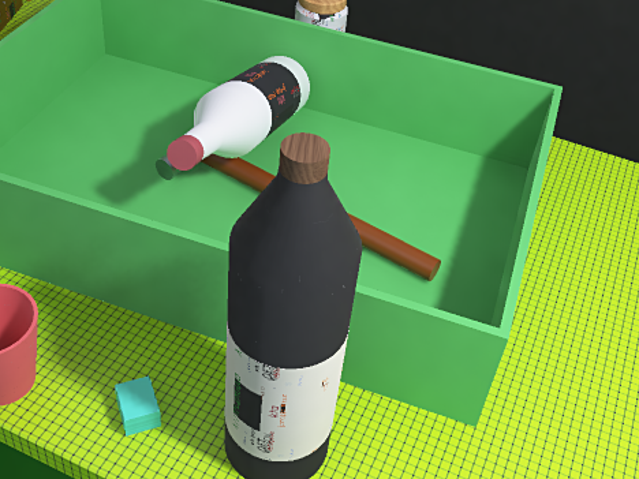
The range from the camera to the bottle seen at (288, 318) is 52.6cm.
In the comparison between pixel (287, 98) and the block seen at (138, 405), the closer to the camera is the block seen at (138, 405).
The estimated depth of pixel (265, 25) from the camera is 99.4cm.
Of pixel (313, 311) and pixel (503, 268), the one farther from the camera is pixel (503, 268).
